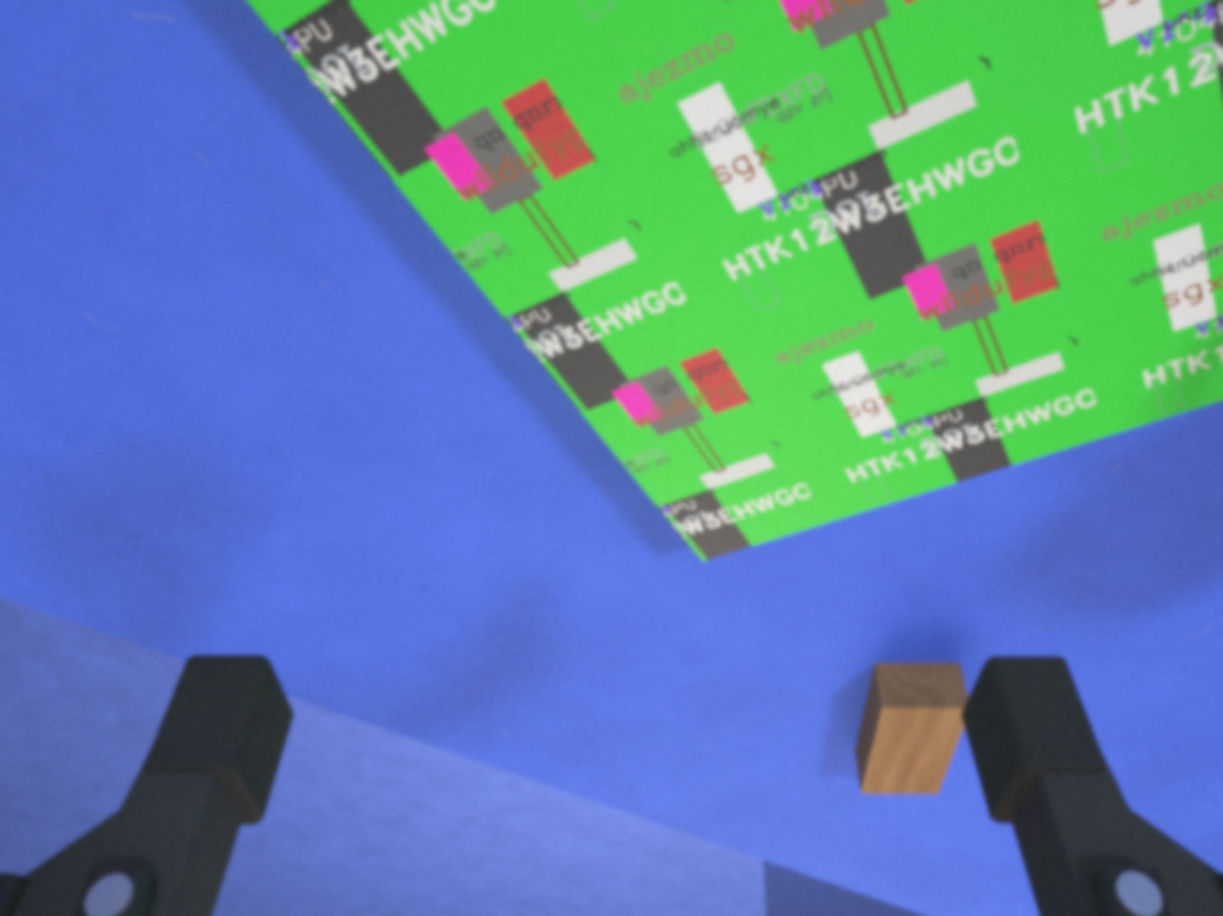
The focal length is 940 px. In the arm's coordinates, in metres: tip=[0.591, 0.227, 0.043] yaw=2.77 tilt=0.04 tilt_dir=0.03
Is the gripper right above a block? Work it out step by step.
Block: at (910, 726)
Going straight down, the gripper lands at: (651, 259)
Error right in the picture ≈ 0.098 m
Error up in the picture ≈ -0.196 m
Picture right, in the arm's axes = (cos(yaw), sin(yaw)) = (cos(2.77), sin(2.77)) = (-0.932, 0.363)
Picture up, in the arm's axes = (-sin(yaw), cos(yaw)) = (-0.363, -0.932)
Move = error right * picture right + error up * picture up = 0.098 * (-0.932, 0.363) + (-0.196) * (-0.363, -0.932) = (-0.020, 0.218) m
Goal = tip + move = (0.591, 0.227) + (-0.020, 0.218) = (0.571, 0.445) m
Length of the move = sqrt((-0.020)^2 + 0.218^2) = 0.219 m
Lined up (within 0.02 m)? 0.219 >= 0.02, so no
